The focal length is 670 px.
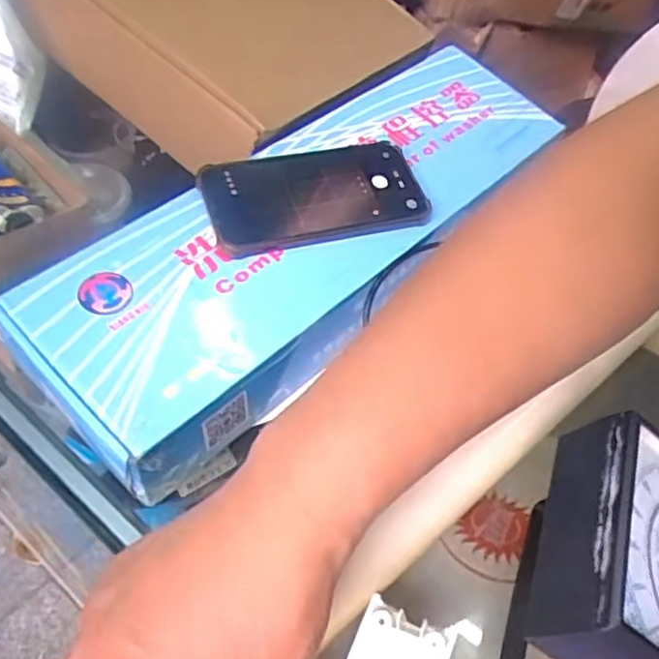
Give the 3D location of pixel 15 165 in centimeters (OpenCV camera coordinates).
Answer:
(-23.8, -12.5, 51.2)

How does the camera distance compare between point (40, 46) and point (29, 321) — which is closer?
point (29, 321)

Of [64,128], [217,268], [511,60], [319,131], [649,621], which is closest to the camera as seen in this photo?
[649,621]

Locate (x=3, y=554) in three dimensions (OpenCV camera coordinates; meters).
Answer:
(-0.729, 0.501, 1.534)

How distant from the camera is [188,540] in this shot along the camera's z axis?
27.1cm

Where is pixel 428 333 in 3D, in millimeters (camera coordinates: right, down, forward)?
(42, 2, 282)

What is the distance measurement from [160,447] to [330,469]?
0.529 feet

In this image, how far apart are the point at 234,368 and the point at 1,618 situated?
1288 mm

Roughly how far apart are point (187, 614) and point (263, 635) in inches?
1.13

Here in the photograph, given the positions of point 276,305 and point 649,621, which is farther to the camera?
point 276,305

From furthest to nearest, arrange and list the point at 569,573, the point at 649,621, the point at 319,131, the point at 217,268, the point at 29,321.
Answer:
the point at 319,131 > the point at 217,268 > the point at 29,321 > the point at 569,573 > the point at 649,621

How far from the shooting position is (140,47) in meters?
0.522

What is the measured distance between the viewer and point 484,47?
1234 millimetres

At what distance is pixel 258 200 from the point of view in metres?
0.493

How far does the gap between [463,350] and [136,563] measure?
6.09 inches

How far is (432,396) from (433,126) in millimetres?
385

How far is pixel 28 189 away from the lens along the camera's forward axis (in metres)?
0.487

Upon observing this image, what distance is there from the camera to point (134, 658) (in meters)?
0.237

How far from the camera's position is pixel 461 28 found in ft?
3.964

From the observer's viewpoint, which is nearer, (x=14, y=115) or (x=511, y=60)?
(x=14, y=115)

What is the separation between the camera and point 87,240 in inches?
18.14

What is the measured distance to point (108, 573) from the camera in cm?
27.3

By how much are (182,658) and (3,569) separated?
1.488m
